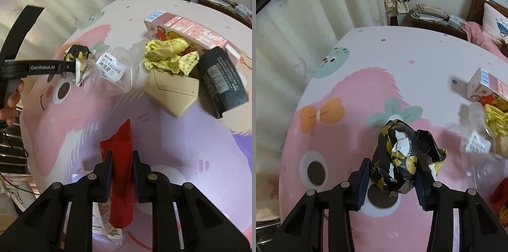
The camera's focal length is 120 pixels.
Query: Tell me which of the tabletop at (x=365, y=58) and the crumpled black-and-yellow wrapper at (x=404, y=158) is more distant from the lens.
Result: the tabletop
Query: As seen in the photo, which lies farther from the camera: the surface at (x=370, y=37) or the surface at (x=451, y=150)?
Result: the surface at (x=370, y=37)
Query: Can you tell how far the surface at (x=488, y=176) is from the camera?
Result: 88 millimetres
